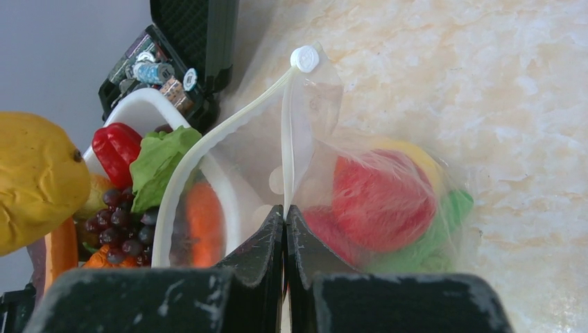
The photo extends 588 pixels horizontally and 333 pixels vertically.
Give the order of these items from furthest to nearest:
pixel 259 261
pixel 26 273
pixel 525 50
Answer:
pixel 26 273, pixel 525 50, pixel 259 261

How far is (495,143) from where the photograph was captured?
31.2cm

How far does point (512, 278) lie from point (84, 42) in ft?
3.02

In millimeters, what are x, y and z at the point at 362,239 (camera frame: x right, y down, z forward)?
(48, 49, 208)

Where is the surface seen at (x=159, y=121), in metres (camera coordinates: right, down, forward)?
(-0.189, -0.066, 0.420)

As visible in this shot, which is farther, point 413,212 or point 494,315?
point 413,212

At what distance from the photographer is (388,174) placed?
215 millimetres

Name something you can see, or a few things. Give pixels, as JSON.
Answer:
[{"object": "clear zip-top bag", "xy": [378, 201]}, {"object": "zipper", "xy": [229, 125]}]

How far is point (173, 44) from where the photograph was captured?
0.59 meters

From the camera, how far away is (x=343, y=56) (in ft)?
1.45

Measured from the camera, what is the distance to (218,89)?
49.1 cm

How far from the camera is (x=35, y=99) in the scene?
0.65 metres

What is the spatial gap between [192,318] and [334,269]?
5.2cm

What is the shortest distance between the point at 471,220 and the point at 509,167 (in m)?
0.07

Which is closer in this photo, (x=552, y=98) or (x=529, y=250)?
(x=529, y=250)

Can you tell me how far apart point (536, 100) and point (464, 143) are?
79 millimetres

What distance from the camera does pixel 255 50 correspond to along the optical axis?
0.54m

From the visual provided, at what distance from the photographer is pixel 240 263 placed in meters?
0.08
